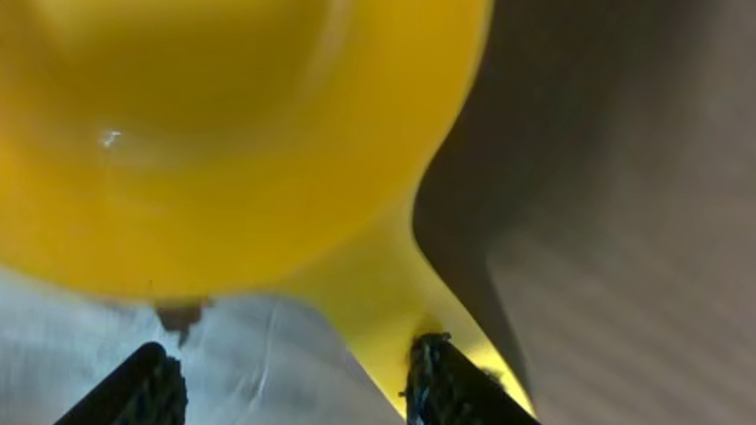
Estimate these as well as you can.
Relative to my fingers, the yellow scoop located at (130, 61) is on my left.
